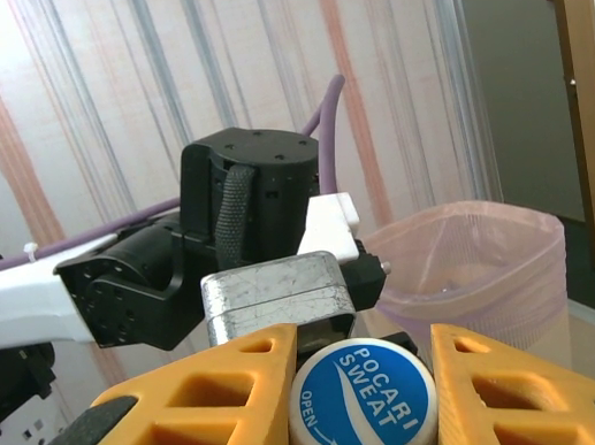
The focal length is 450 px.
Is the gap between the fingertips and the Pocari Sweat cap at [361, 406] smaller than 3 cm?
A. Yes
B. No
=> A
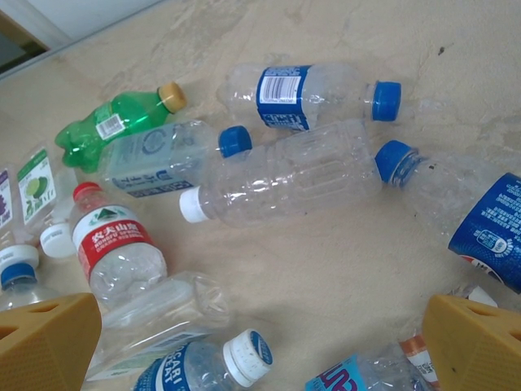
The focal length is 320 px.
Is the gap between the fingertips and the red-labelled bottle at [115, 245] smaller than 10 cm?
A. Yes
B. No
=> B
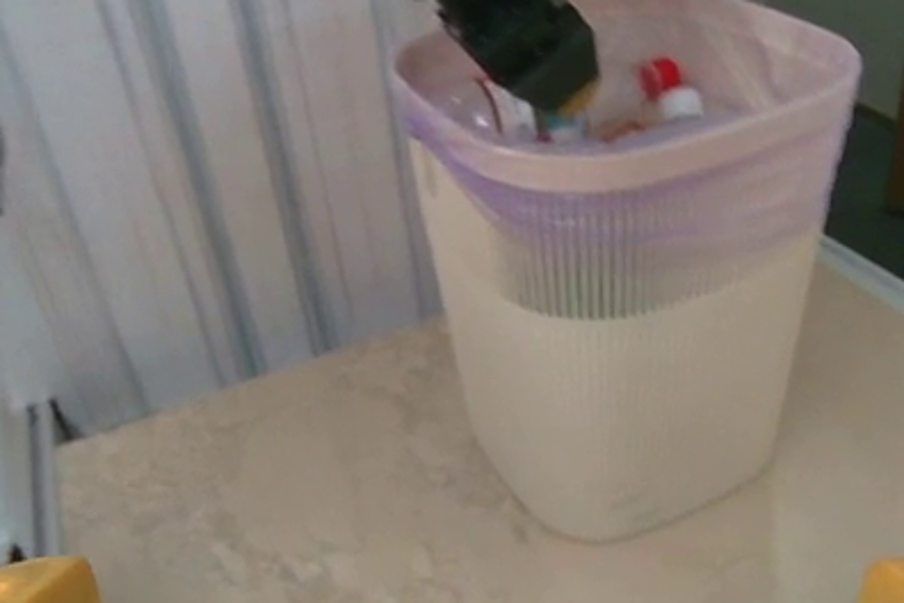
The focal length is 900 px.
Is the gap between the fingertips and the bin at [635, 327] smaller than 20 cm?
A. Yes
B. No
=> B
